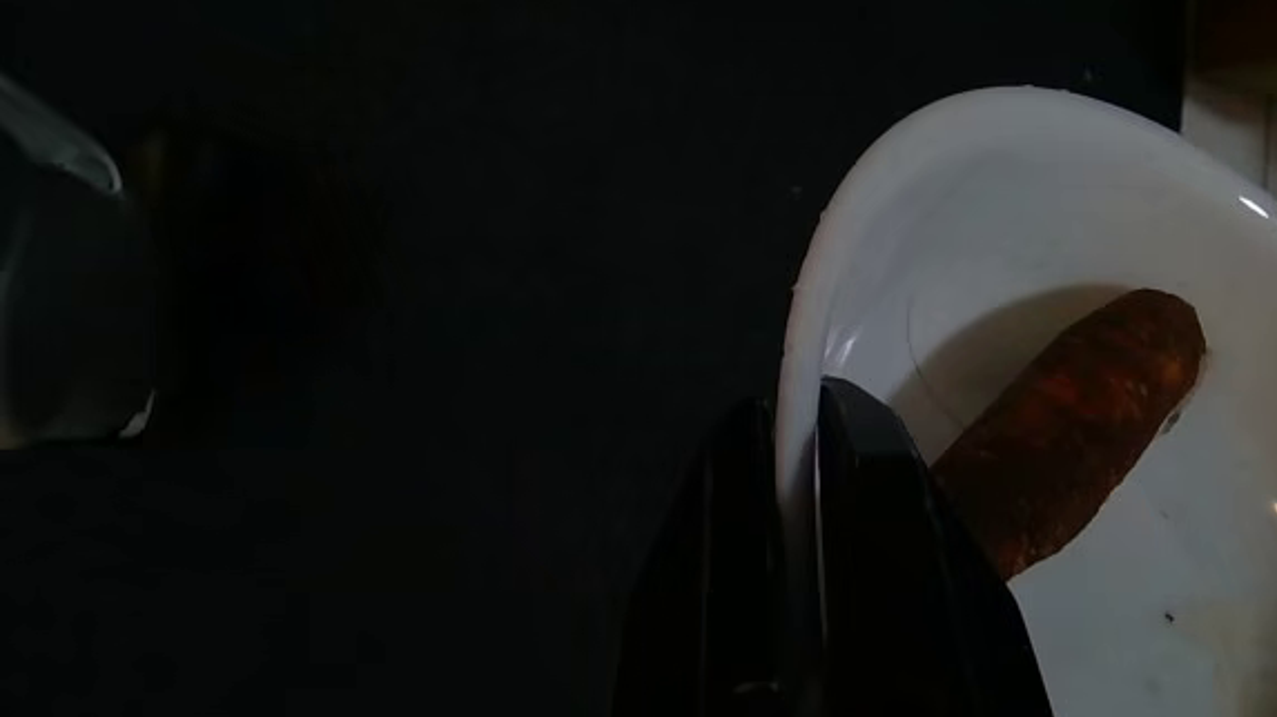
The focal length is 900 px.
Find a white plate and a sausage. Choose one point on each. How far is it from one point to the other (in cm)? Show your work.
White plate: pixel (1159, 626), depth ≈ 15.6 cm
Sausage: pixel (1073, 428), depth ≈ 13.8 cm
Gap in the image plane ≈ 4.5 cm
Depth gap = 15.6 - 13.8 = 1.8 cm
Straight-line distance = sqrt(gap in the image plane^2 + depth gap^2) = sqrt(4.5^2 + 1.8^2) = 4.8 cm
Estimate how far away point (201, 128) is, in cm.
51.7
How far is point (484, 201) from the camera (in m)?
0.573
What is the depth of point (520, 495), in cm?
59.0
